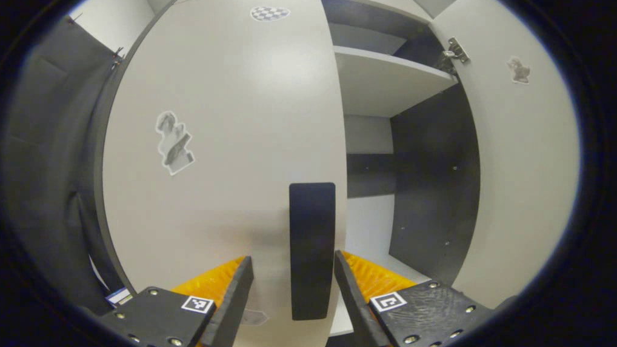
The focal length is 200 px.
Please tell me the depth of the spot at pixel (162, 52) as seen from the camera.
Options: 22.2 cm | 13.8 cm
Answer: 13.8 cm
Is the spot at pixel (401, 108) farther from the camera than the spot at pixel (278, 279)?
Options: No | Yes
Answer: Yes
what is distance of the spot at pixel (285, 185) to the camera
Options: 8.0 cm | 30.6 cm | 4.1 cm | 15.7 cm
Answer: 15.7 cm
